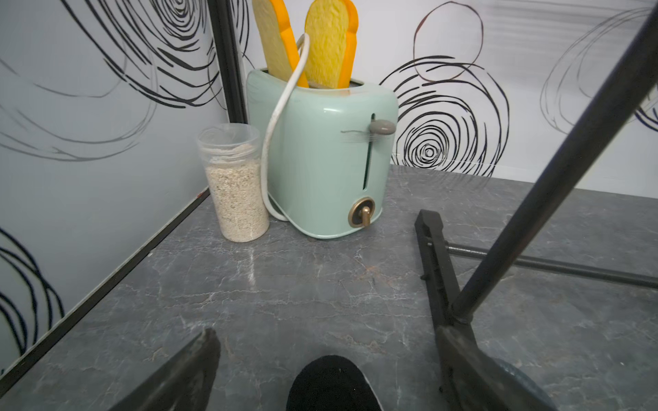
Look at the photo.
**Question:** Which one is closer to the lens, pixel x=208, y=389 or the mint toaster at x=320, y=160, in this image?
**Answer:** pixel x=208, y=389

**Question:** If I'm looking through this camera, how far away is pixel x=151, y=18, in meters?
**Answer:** ~0.312 m

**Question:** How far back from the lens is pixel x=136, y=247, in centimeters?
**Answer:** ~32.5 cm

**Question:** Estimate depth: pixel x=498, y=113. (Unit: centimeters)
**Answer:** ~46.5 cm

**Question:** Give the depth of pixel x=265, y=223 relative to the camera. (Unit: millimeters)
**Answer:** ~300 mm

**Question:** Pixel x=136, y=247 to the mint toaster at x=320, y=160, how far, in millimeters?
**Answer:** ~296 mm

